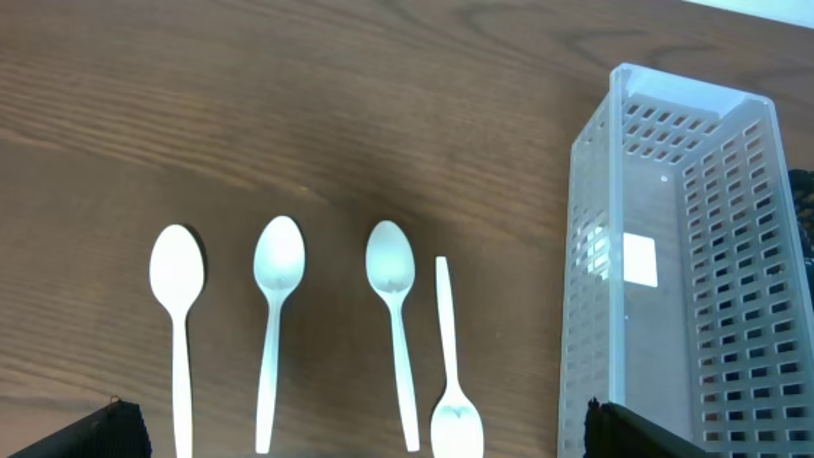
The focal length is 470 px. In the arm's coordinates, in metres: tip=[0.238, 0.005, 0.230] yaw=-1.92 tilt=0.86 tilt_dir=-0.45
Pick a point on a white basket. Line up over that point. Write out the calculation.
White basket: at (691, 347)
Where the gripper would land: (315, 449)
Gap right in the image ≈ 0.291 m
Gap up in the image ≈ 0.078 m
Image right, in the arm's axes = (cos(yaw), sin(yaw)) = (cos(-1.92), sin(-1.92)) = (-0.342, -0.940)
Image up, in the arm's axes = (-sin(yaw), cos(yaw)) = (0.940, -0.342)
Move = gap right × image right + gap up × image up = 0.291 × (-0.342, -0.940) + 0.078 × (0.940, -0.342) = (-0.026, -0.300) m
New position = tip + move = (0.238, 0.005) + (-0.026, -0.300) = (0.212, -0.295) m
Distance to move = √((-0.026)² + (-0.300)²) = 0.301 m
Lined up before moving (within 0.02 m)? 0.301 ≥ 0.02, so no
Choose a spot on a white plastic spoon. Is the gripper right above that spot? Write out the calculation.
White plastic spoon: at (177, 270)
Where the gripper would land: (315, 449)
Gap right in the image ≈ -0.106 m
Gap up in the image ≈ 0.119 m
Image right, in the arm's axes = (cos(yaw), sin(yaw)) = (cos(-1.92), sin(-1.92)) = (-0.342, -0.940)
Image up, in the arm's axes = (-sin(yaw), cos(yaw)) = (0.940, -0.342)
Move = gap right × image right + gap up × image up = -0.106 × (-0.342, -0.940) + 0.119 × (0.940, -0.342) = (0.148, 0.059) m
New position = tip + move = (0.238, 0.005) + (0.148, 0.059) = (0.386, 0.064) m
Distance to move = √(0.148² + 0.059²) = 0.159 m
Lined up (within 0.02 m)? 0.159 ≥ 0.02, so no
